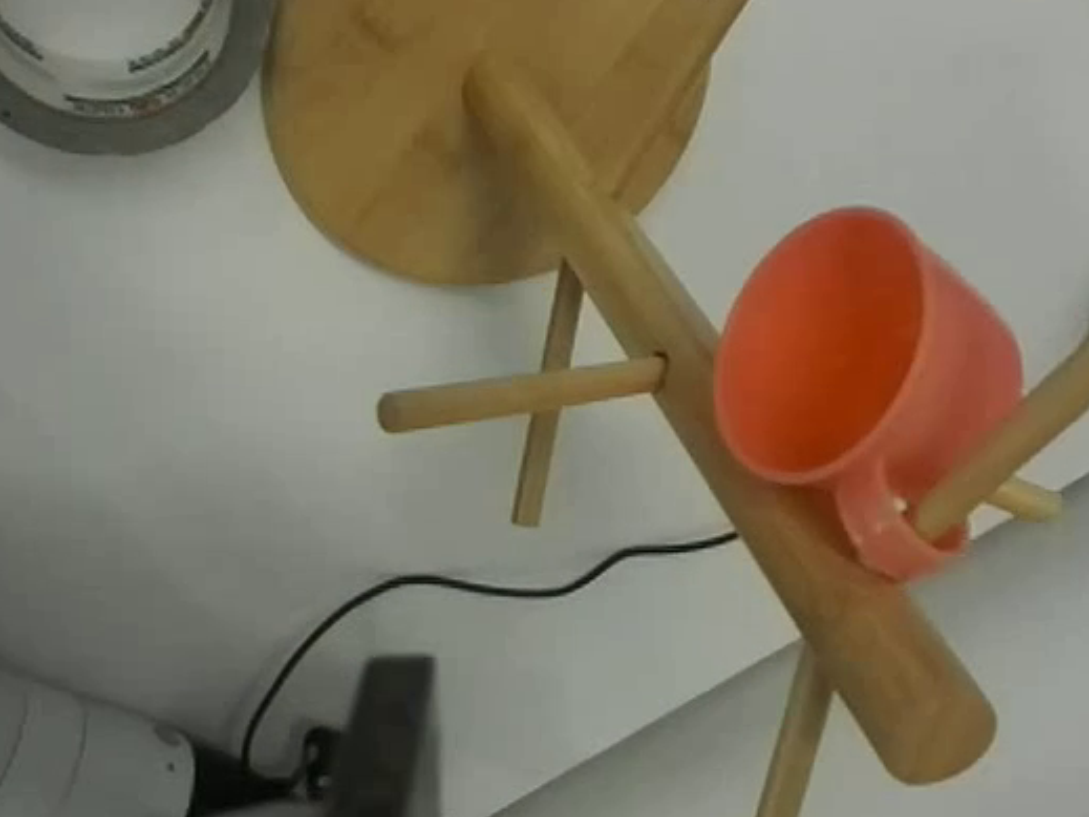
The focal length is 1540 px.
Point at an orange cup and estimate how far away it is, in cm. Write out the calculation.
Pixel: (871, 372)
Edge pixels: (797, 484), (960, 279)
Span in the image = sqrt((960 - 797)^2 + (484 - 279)^2) = 262 px
Physical span: about 5.0 cm
Depth = focal length * physical span / span in the image = 1540 * 5.0 / 262 = 29.4 cm
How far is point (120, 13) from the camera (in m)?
0.50
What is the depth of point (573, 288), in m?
0.45
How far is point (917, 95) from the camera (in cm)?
61.6
